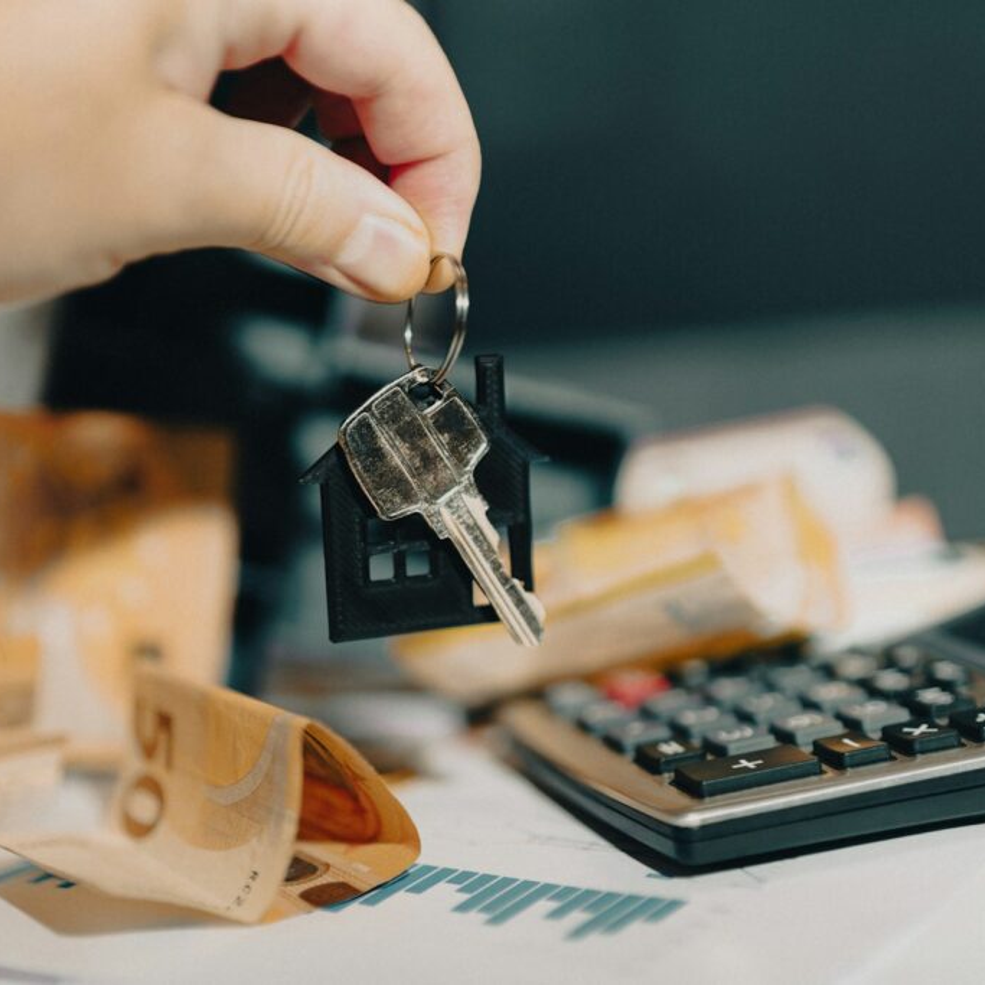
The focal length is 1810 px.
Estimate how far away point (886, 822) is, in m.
0.355
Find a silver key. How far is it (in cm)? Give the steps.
Pixel: (436, 485)
Endpoints: (377, 392), (538, 641)
Apparent span = √((538 − 377)² + (641 − 392)²) = 297 px
Physical span ≈ 5.9 cm
Distance from the camera = focal length × physical span / apparent span = 1810 × 5.9 / 297 = 36.0 cm
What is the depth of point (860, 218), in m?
0.642
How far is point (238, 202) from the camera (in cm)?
35.3
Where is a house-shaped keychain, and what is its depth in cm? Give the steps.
Pixel: (408, 545)
Endpoints: (329, 630), (521, 439)
Apparent span = √((521 − 329)² + (630 − 439)²) = 271 px
Physical span ≈ 5.5 cm
Distance from the camera = focal length × physical span / apparent span = 1810 × 5.5 / 271 = 36.7 cm
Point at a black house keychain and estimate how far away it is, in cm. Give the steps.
Pixel: (426, 499)
Endpoints: (420, 629), (444, 254)
Apparent span = √((444 − 420)² + (629 − 254)²) = 376 px
Physical span ≈ 7.5 cm
Distance from the camera = focal length × physical span / apparent span = 1810 × 7.5 / 376 = 36.1 cm
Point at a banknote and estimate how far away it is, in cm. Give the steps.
Pixel: (655, 593)
Endpoints: (407, 668), (832, 540)
Apparent span = √((832 − 407)² + (668 − 540)²) = 444 px
Physical span ≈ 11.2 cm
Distance from the camera = focal length × physical span / apparent span = 1810 × 11.2 / 444 = 45.7 cm
